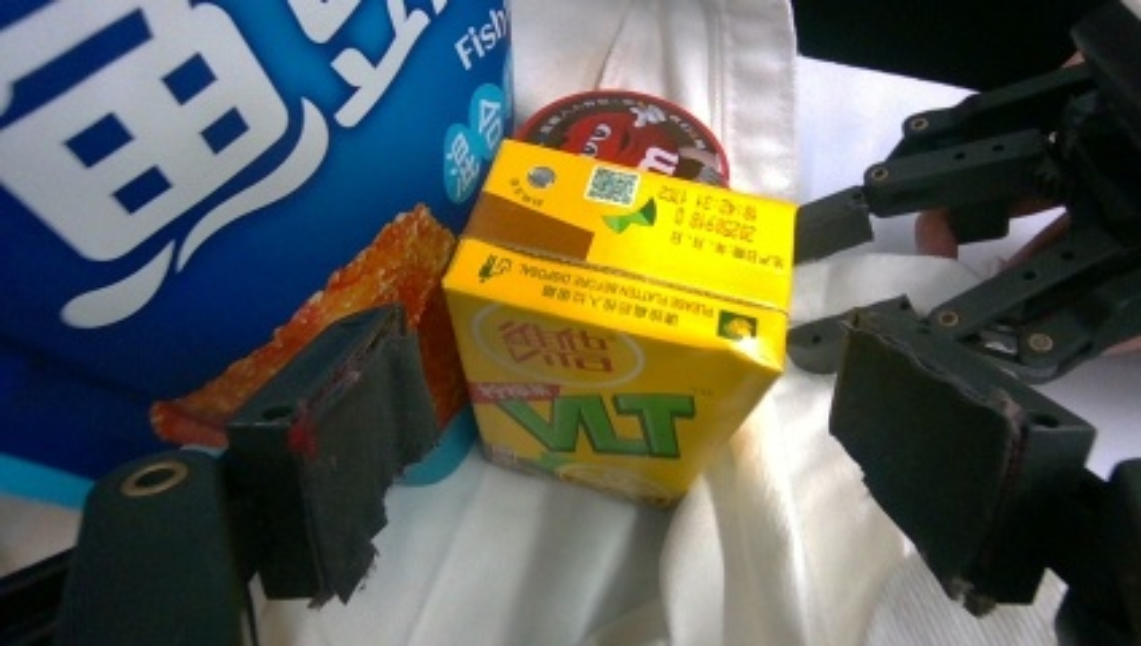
Input: Estimate the yellow cardboard drink carton seen at (x=620, y=275)'s real width, not how big it looks in the image. I need it in cm. Use a full sentence.
Output: The real-world width of the yellow cardboard drink carton seen at (x=620, y=275) is close to 6.1 cm.
Input: Report the depth value at the yellow cardboard drink carton seen at (x=620, y=275). I need it in cm. Use a full sentence.
Output: The distance from the camera to the yellow cardboard drink carton seen at (x=620, y=275) is 10.8 cm.
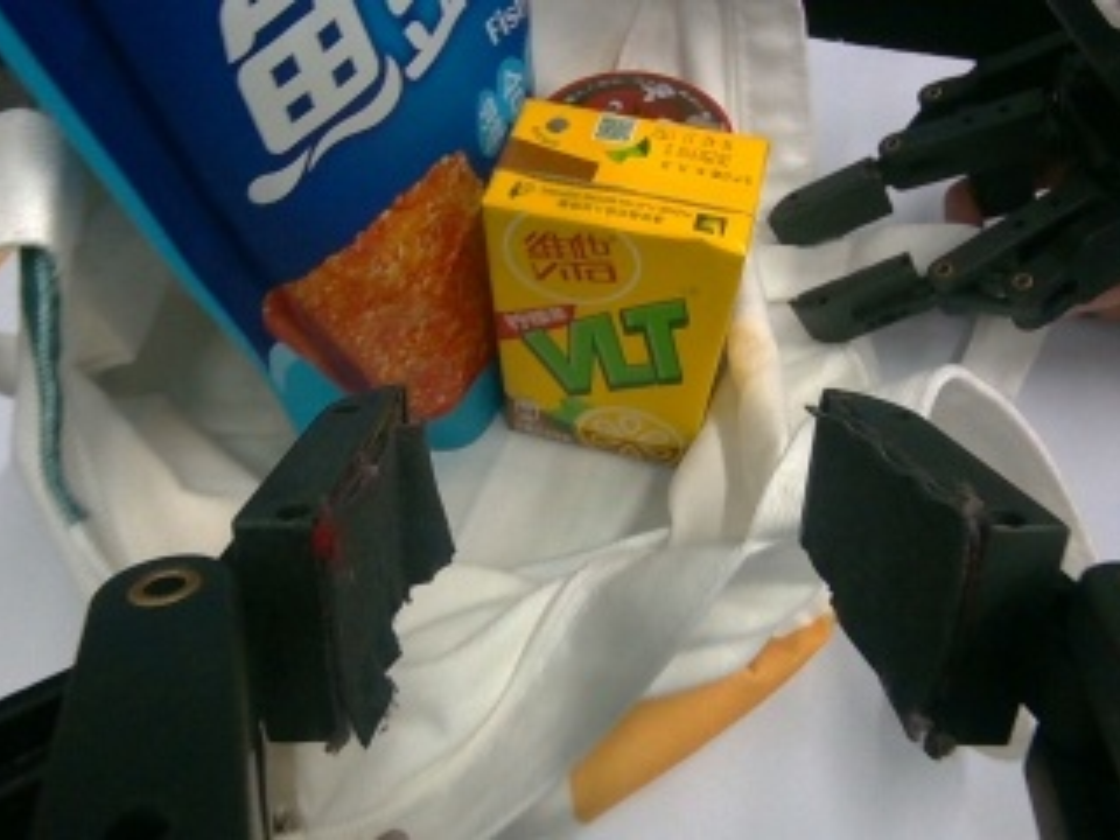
Input: Report the depth value at the yellow cardboard drink carton seen at (x=621, y=194). I need it in cm. Use a full sentence.
Output: The distance from the camera to the yellow cardboard drink carton seen at (x=621, y=194) is 17.7 cm.
